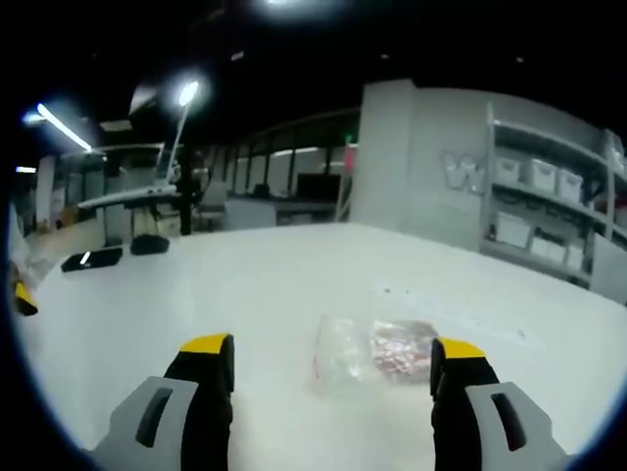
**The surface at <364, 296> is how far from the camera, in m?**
Its depth is about 0.290 meters.

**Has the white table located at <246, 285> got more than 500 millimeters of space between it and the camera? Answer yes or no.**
no

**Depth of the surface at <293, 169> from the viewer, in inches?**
Depth: 150.6 inches.

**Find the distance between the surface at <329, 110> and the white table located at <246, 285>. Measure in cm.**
Close to 372.4 centimeters.

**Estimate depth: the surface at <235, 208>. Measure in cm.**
I'd estimate 237.1 centimeters.

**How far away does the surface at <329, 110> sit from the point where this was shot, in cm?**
311.2 centimeters or so.

